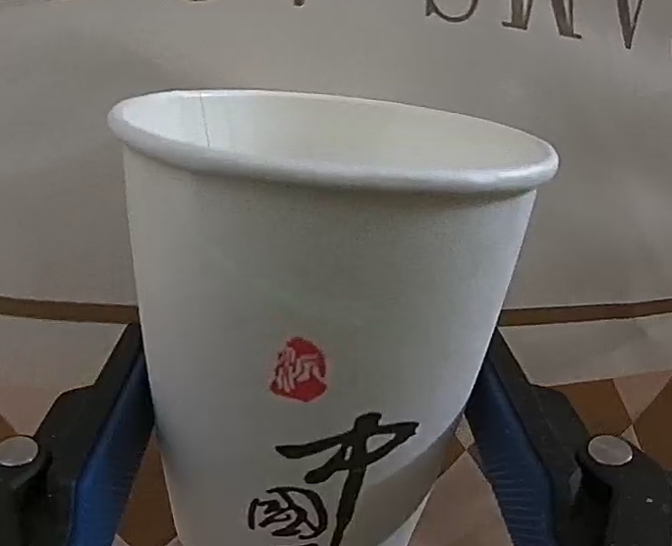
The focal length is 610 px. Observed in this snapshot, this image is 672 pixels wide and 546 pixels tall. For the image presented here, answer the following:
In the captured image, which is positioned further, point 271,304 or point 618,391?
point 618,391

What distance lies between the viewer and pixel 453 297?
0.259 feet

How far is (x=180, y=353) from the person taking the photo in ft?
0.278

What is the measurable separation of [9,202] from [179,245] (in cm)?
7.7

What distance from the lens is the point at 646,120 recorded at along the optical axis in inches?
5.97

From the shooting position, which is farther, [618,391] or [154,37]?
[618,391]

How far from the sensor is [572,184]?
152 millimetres

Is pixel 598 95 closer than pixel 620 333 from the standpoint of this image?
Yes

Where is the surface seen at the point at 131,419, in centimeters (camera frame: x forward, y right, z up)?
(9.3, -3.3, -2.5)

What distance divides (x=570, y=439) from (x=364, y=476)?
0.031 m

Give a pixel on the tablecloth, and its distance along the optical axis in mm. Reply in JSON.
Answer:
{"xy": [302, 57], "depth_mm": 130}

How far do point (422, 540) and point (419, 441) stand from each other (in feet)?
0.351

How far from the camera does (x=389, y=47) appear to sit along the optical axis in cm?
13.3

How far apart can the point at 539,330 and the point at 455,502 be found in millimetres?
60

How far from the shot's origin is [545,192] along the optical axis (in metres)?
0.151

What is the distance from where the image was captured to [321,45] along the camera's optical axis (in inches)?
5.13

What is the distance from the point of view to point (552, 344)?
0.165m

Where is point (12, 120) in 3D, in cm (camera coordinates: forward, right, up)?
(12.2, -7.5, 3.3)
